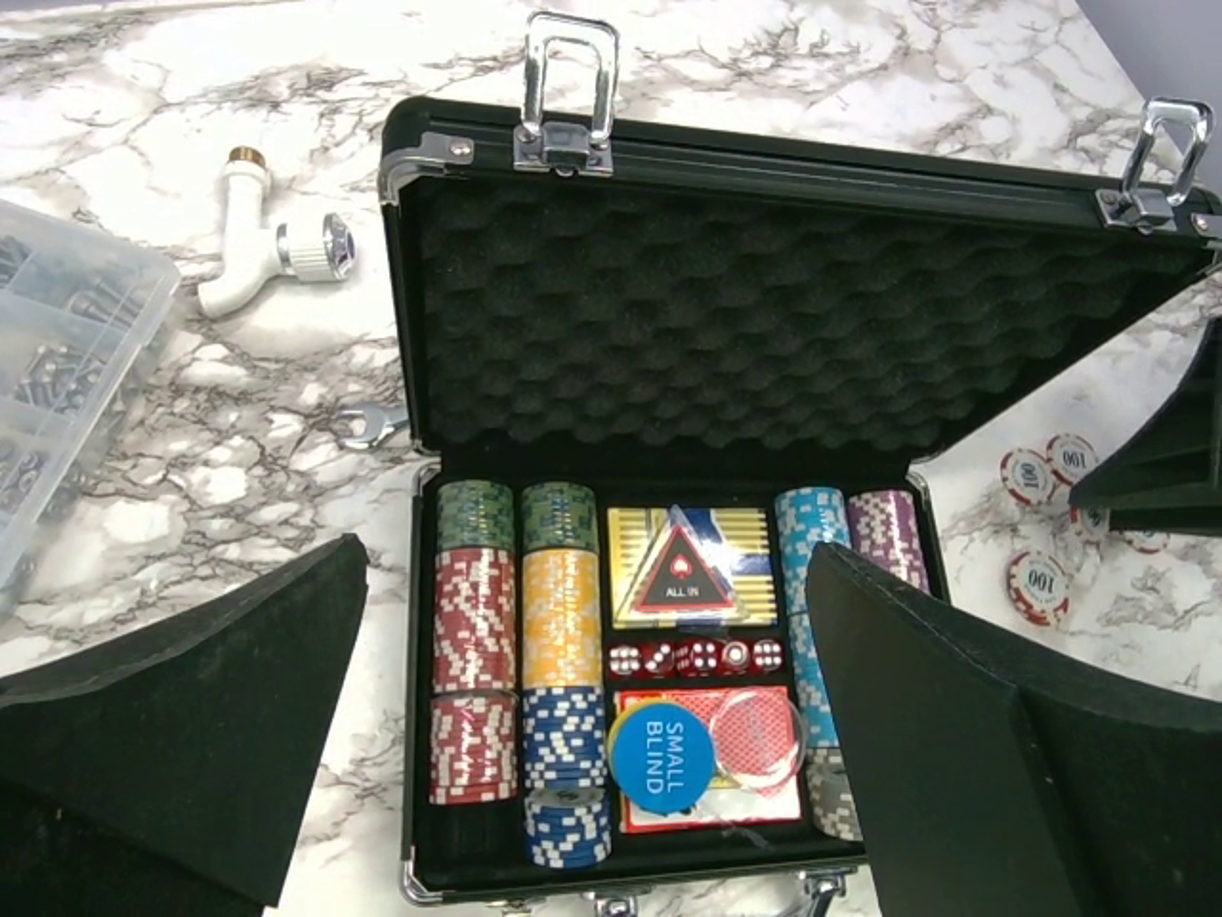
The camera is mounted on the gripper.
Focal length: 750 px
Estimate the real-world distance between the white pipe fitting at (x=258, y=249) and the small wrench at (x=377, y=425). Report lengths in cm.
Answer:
Approx. 12.3 cm
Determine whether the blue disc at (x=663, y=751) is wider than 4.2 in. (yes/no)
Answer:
No
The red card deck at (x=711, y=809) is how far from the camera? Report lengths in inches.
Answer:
Approx. 14.3 in
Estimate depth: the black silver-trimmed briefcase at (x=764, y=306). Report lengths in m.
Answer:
Approx. 0.299 m
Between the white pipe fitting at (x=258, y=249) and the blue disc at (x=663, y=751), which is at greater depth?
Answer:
The white pipe fitting
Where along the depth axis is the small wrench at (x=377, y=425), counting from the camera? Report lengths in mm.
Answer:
Approx. 427 mm
